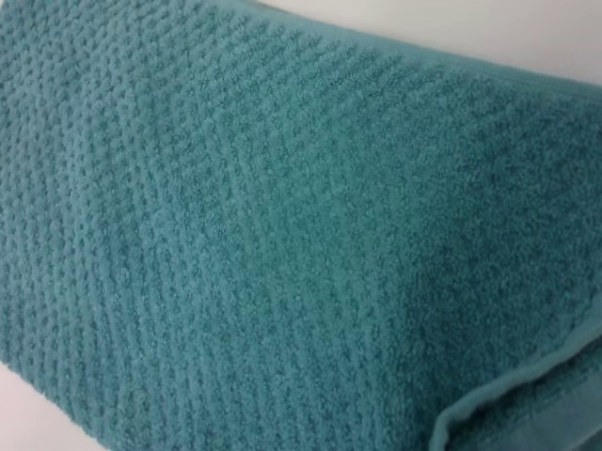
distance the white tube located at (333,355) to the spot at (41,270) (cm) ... can't see any white tube
